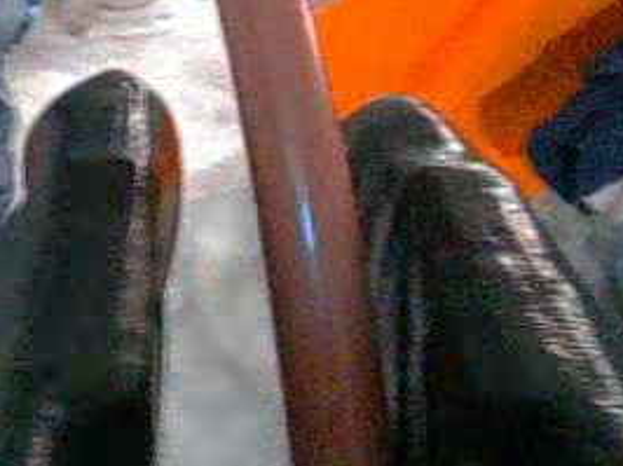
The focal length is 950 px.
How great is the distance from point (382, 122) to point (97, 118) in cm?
2.6

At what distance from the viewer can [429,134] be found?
0.09 meters

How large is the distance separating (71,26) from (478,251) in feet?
3.29

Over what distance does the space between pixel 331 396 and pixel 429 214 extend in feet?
0.05

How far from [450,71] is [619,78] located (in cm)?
13.4

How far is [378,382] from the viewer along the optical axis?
72 mm

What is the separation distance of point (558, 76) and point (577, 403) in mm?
665

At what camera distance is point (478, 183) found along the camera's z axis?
0.08 metres

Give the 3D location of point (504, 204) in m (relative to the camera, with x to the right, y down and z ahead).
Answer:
(0.015, -0.002, 0.078)

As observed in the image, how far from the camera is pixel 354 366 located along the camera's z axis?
2.82 inches

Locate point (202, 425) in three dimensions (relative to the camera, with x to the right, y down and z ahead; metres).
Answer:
(-0.109, 0.186, 0.946)

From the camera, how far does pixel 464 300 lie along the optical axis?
6.9cm

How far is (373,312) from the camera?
7.4cm

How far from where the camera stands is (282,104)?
7.6 centimetres

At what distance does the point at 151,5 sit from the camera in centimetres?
108.1

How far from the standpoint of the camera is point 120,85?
0.09 metres

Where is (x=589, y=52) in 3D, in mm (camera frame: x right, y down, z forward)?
(193, -128, 679)
